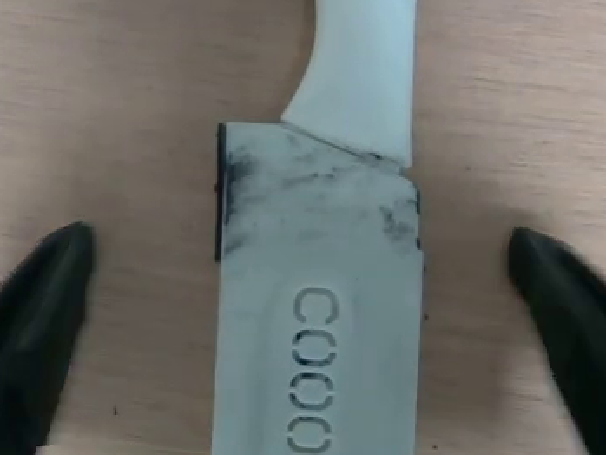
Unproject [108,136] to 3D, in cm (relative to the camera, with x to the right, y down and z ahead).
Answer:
(-4.8, -2.2, 13.7)

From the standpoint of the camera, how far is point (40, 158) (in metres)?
0.134

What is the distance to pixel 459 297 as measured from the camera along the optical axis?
139mm

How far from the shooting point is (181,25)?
0.143 meters

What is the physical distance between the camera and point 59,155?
0.135 metres

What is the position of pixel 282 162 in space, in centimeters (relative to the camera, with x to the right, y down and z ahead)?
(-0.5, -1.3, 11.9)

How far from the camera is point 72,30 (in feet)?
0.460

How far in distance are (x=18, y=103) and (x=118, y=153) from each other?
0.092 feet

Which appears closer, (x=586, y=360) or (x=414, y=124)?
(x=586, y=360)

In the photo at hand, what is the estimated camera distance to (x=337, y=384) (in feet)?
0.378

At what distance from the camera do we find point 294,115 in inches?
4.91

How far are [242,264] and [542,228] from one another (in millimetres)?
76

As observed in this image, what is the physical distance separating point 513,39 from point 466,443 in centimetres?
10.1

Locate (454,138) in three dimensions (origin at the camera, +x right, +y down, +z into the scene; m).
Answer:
(0.037, -0.022, 0.144)

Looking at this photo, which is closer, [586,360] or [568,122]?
[586,360]

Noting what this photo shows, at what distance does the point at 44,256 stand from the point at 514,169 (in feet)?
0.364

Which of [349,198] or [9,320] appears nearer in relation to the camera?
[9,320]

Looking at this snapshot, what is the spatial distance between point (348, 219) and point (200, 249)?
3.8cm

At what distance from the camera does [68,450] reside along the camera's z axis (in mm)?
125

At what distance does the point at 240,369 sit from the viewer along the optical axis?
0.377ft

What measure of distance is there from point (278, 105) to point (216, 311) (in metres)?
0.053
